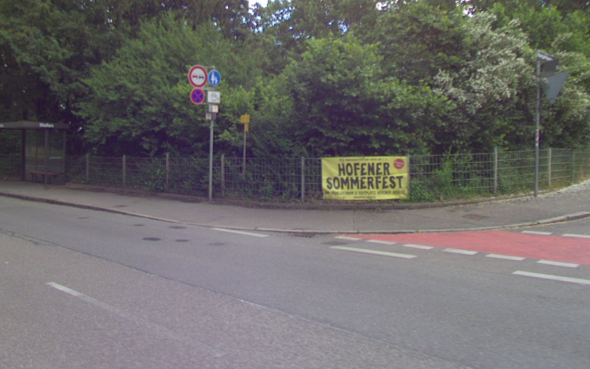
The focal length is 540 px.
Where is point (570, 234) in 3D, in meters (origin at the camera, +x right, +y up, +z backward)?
(4.78, -0.83, -10.00)

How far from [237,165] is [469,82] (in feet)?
20.3

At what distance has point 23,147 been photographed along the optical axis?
74.0 ft

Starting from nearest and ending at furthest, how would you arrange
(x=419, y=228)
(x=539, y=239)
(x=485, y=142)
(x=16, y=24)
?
1. (x=539, y=239)
2. (x=419, y=228)
3. (x=485, y=142)
4. (x=16, y=24)

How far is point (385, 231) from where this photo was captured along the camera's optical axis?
1053 cm

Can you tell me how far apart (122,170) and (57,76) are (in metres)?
4.32

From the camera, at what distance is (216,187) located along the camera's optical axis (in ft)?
48.0

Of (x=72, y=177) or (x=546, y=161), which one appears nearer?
(x=546, y=161)

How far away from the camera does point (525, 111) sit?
1489 centimetres

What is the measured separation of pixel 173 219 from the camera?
12.1m

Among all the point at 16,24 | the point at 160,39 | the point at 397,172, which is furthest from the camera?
the point at 16,24

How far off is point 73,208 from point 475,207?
10.3 m

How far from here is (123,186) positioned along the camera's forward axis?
17599mm

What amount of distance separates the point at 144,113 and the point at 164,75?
1.39m

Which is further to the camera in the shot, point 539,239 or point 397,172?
point 397,172

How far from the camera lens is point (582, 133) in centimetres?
1793

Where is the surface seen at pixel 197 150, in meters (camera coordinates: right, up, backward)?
(-2.86, 0.96, -15.40)

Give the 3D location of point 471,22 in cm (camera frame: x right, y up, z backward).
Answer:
(456, 409, -1417)

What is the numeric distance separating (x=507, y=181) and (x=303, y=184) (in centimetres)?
522

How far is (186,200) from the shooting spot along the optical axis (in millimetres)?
14900

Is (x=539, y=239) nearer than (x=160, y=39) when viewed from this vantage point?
Yes

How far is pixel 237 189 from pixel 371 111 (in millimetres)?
4029

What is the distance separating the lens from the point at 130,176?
57.6ft
